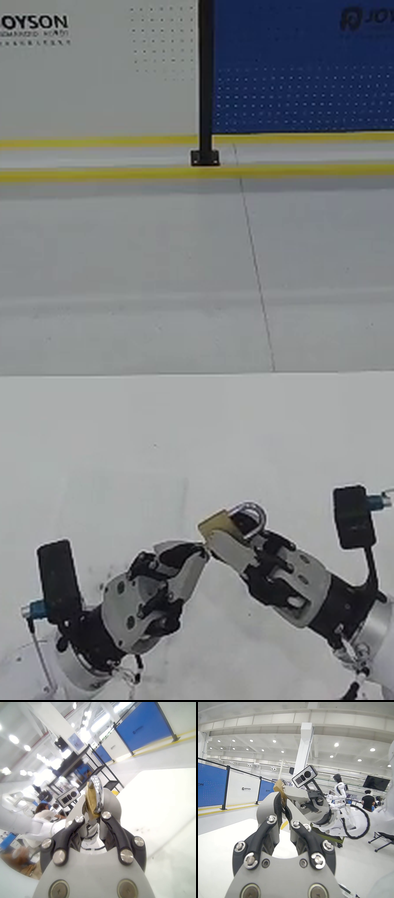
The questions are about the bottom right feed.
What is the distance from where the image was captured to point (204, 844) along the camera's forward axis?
1.082 ft

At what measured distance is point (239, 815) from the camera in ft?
6.769

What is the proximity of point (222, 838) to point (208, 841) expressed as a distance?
2.41 inches

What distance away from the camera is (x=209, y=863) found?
26.2cm

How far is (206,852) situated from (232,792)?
255.0cm

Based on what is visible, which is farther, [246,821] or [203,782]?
[203,782]

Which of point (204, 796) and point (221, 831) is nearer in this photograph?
point (221, 831)

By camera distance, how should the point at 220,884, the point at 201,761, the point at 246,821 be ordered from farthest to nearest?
the point at 201,761 > the point at 246,821 > the point at 220,884

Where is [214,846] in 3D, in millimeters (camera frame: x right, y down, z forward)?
(-365, 208, 343)

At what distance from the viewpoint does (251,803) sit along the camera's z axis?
3369 mm

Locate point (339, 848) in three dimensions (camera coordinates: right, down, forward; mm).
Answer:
(922, 1040, 1928)

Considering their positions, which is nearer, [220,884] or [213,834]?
[220,884]

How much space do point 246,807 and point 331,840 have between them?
8.350 feet

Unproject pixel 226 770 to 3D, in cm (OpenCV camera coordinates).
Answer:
(-174.6, -74.9, 201.7)

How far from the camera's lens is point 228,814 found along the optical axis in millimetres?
1909

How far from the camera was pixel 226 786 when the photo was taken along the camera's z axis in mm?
2123

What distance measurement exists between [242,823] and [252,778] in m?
2.807

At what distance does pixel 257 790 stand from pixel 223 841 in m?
3.308

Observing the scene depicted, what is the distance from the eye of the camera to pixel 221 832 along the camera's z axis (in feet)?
1.433

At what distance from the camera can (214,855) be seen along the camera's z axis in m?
0.304

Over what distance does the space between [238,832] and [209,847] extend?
16.3cm

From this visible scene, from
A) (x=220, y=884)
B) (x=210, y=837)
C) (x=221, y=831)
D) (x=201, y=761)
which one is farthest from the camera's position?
(x=201, y=761)

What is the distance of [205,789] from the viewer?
65.49 inches
